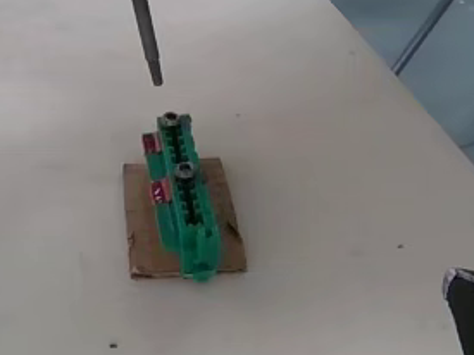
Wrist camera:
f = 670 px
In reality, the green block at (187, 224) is 0.5 in wide.
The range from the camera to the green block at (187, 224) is 6.1 in.
